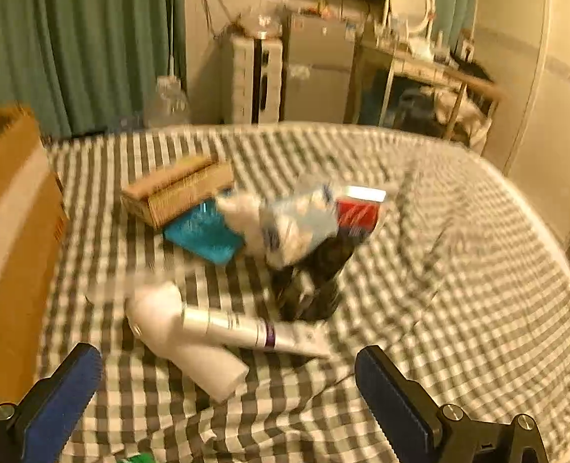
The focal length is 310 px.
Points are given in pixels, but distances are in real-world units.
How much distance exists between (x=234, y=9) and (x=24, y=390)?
195.2 centimetres

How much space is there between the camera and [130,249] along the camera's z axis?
0.269 metres

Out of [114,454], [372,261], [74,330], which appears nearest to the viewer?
[114,454]

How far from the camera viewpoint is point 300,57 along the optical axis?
1.432 meters

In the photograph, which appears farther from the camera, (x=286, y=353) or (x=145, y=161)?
(x=145, y=161)

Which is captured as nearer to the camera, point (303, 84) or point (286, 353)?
point (286, 353)

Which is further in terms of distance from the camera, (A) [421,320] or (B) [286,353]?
(A) [421,320]

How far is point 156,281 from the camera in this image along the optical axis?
250 mm

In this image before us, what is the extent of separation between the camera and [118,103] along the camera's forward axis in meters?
1.659

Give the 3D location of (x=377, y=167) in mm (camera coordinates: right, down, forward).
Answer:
(131, -90, 414)

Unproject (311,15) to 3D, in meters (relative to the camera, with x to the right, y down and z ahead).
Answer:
(0.203, -1.162, 1.373)

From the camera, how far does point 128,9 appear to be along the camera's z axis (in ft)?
4.259

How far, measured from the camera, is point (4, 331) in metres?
0.124

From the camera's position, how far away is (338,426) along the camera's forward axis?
0.600 feet

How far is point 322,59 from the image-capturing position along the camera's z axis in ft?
4.852

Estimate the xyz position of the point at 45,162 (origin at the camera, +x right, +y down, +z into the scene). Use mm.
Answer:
(-213, -70, 216)

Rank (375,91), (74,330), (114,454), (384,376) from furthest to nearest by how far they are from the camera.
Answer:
1. (375,91)
2. (74,330)
3. (114,454)
4. (384,376)

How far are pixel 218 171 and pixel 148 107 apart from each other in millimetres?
1292

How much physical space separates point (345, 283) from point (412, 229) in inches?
4.75

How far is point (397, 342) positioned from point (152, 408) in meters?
0.201

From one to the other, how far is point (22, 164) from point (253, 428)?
256mm

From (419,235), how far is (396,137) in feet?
0.749

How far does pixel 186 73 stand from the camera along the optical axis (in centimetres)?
165.3
